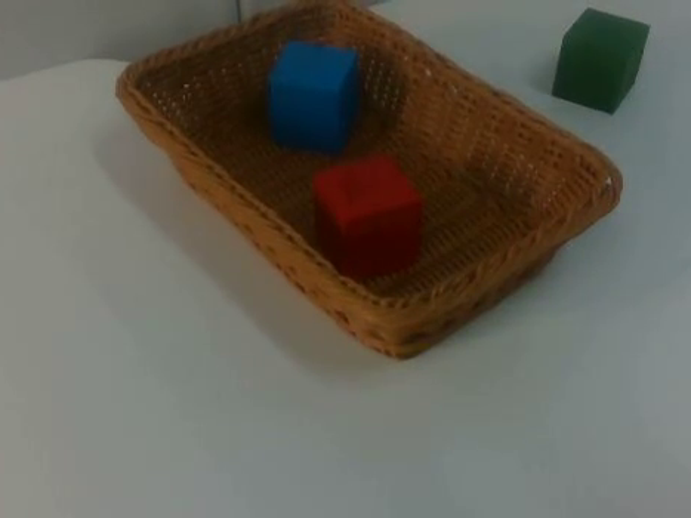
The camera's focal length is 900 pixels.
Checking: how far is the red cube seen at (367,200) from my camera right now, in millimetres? 515 millimetres
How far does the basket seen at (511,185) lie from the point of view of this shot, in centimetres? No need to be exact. 58 centimetres
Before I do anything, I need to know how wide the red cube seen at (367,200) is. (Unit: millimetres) 65 millimetres
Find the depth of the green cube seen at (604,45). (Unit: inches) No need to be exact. 26 inches
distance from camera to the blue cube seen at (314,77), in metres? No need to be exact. 0.59 metres
